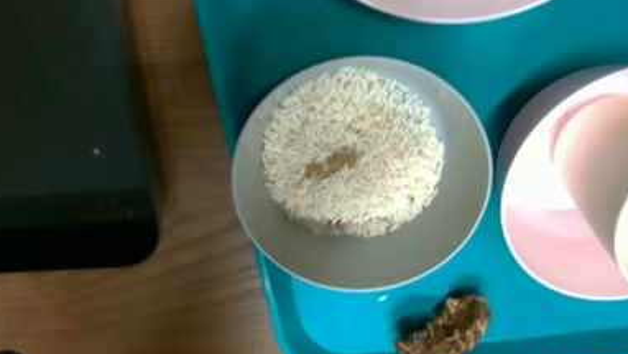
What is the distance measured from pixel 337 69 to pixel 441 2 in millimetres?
57

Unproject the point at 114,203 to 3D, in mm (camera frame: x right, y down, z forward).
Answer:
(-118, 15, 307)

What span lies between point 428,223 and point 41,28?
225 mm

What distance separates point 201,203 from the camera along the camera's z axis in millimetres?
311

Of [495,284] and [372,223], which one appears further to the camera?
[495,284]

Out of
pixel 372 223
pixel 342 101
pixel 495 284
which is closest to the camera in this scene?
pixel 342 101

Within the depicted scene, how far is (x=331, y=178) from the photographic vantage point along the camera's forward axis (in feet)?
0.91

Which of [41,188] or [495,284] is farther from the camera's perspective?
[495,284]

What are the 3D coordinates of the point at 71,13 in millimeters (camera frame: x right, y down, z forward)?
(-123, -83, 265)

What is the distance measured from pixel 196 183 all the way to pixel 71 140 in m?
0.07

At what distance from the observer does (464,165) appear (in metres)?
0.27

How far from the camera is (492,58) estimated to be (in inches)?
10.84

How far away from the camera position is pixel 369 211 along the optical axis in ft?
0.95

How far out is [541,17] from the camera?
267mm

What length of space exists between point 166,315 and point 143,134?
12.7cm

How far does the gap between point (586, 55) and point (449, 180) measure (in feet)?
0.30

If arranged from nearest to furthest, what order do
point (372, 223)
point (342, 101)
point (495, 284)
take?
point (342, 101) < point (372, 223) < point (495, 284)

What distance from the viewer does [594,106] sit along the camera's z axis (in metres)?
0.25

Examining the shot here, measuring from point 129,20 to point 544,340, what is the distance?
1.022 ft

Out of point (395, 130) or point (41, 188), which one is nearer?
point (395, 130)

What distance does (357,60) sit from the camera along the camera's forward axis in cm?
23.5

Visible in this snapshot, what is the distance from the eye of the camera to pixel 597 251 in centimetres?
29.5

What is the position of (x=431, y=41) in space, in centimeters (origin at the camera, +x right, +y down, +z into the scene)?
(5.8, -6.7, 27.2)
